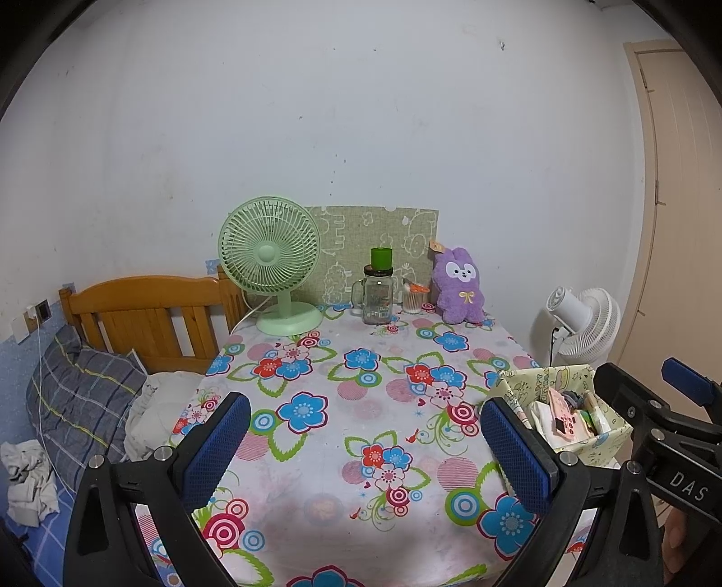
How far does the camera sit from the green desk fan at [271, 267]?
53.0 centimeters.
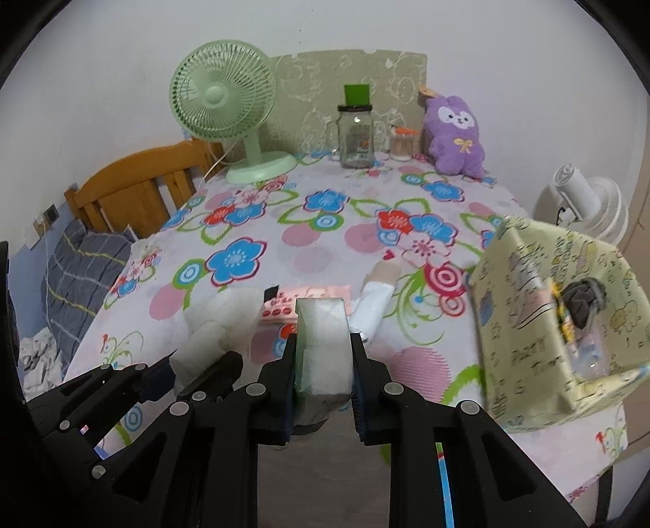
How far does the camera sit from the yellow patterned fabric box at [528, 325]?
11.5 centimeters.
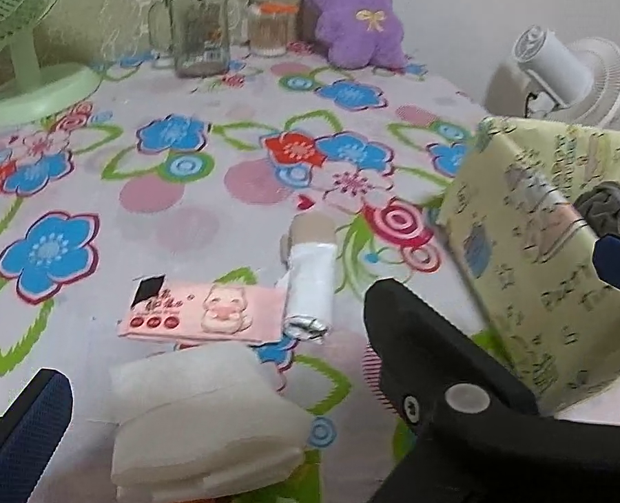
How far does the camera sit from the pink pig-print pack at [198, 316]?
22.5 centimeters.
